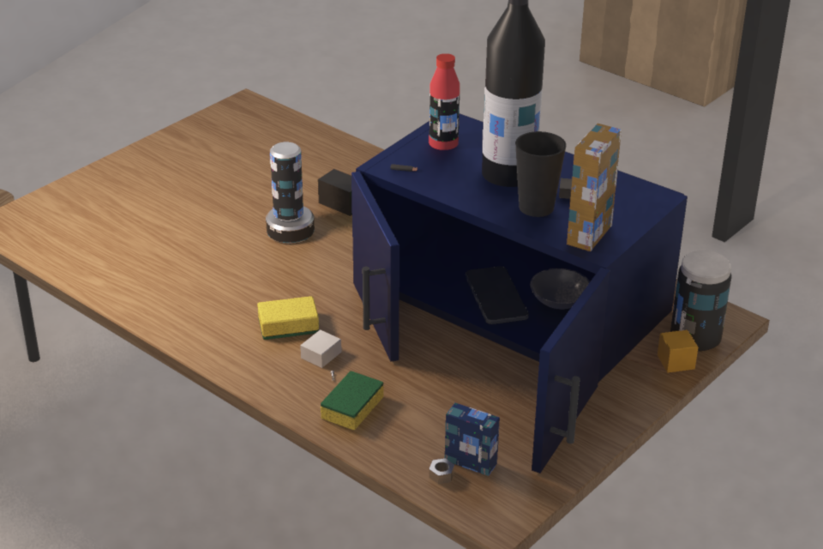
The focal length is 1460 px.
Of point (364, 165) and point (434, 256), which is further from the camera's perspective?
point (434, 256)

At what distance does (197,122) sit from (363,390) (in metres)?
0.948

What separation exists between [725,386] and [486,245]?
1185mm

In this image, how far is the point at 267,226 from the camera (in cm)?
256.8

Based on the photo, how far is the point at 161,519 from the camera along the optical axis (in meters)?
3.111

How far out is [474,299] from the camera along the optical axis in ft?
7.883

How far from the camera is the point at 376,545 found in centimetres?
305.2

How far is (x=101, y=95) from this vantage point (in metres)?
4.676

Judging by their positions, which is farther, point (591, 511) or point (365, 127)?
point (365, 127)

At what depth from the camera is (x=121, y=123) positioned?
14.846 ft

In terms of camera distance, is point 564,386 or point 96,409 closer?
point 564,386

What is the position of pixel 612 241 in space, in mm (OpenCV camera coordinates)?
(299, -49, 2178)

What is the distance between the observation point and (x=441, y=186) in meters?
2.303

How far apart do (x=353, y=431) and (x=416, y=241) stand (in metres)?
0.489

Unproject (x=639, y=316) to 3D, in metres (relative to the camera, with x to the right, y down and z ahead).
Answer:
(0.359, 0.067, 2.300)

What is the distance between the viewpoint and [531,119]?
2246 mm

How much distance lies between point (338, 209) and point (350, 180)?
0.188 ft

